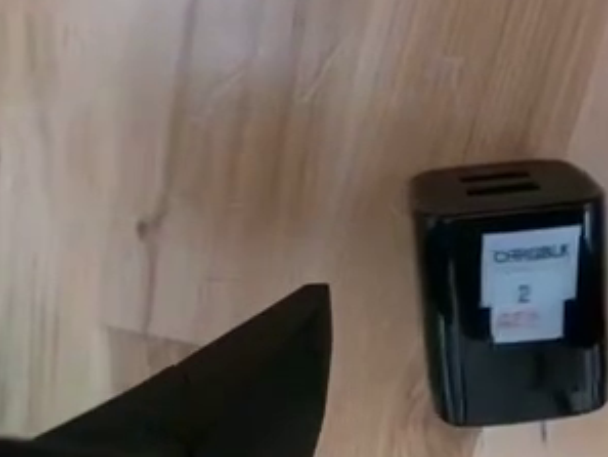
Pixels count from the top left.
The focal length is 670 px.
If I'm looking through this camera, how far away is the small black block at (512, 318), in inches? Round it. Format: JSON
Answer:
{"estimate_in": 4}
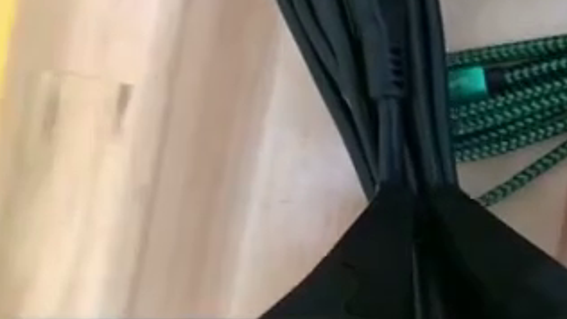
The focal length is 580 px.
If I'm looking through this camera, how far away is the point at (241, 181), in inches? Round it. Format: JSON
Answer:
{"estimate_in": 7}
